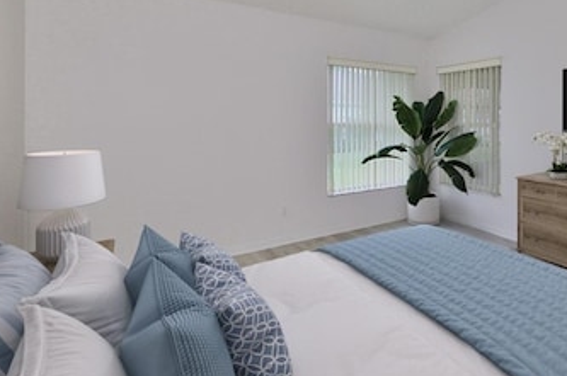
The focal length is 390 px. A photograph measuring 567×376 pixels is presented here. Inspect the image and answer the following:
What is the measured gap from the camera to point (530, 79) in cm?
336

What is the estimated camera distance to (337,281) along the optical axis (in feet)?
5.77

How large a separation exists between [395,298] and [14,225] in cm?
226

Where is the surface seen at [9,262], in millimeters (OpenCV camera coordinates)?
(-892, 223, 1594)

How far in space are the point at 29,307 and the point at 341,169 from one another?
140 inches

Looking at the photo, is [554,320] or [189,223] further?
[189,223]

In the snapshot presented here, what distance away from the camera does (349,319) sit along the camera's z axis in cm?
147

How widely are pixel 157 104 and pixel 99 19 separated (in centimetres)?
76

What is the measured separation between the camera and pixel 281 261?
6.83 ft

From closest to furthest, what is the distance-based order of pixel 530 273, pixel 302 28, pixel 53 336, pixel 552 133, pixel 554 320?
pixel 53 336 → pixel 554 320 → pixel 530 273 → pixel 552 133 → pixel 302 28

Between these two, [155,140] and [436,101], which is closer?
[155,140]

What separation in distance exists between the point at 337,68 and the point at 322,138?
2.60 feet

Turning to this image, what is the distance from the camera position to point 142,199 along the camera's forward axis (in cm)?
351

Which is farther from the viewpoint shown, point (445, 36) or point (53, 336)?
point (445, 36)

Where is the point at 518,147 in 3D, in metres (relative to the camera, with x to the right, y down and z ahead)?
(2.43, -0.41, 3.63)

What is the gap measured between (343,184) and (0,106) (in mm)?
3045

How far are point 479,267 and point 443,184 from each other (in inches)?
125

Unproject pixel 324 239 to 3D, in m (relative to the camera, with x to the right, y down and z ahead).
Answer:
(0.50, 0.50, 4.29)

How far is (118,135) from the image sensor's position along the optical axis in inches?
132

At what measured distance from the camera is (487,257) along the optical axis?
1849mm

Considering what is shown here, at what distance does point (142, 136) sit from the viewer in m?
3.42

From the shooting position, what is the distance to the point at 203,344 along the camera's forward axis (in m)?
1.06

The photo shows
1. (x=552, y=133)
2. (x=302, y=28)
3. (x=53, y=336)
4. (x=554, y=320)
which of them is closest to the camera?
(x=53, y=336)
